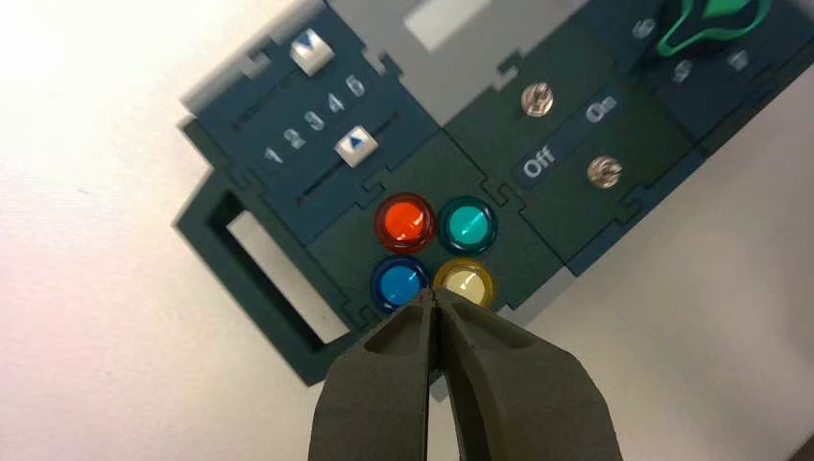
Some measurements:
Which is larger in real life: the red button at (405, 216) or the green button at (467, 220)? red button
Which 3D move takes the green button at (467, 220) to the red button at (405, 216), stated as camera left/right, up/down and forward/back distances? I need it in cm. 3 to the left, 0 up, 0 forward
